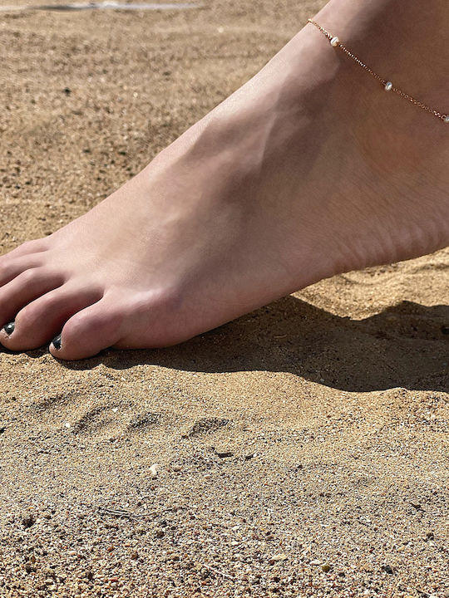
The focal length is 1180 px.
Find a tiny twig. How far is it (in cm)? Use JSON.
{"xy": [119, 512], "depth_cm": 47.6}
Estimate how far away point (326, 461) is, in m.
0.504
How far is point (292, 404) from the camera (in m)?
0.540
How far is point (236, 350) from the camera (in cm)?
58.5
